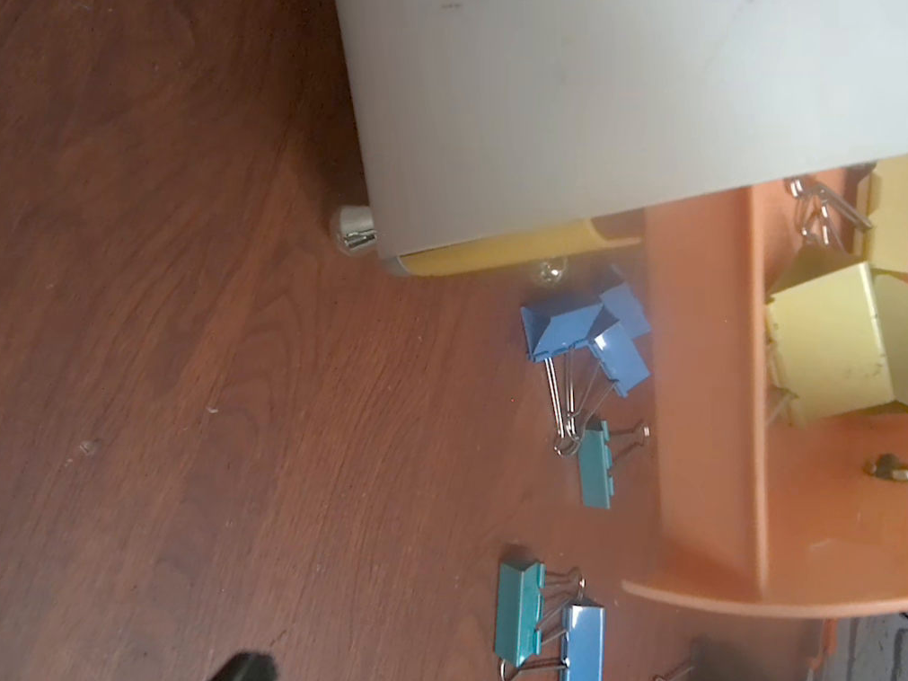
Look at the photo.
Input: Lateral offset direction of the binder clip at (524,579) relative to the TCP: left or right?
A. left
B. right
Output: B.
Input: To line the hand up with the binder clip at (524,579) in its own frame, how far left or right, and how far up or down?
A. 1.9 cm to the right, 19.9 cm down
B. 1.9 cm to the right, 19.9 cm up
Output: A.
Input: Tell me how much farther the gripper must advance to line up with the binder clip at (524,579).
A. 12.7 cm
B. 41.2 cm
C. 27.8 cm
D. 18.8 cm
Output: D.
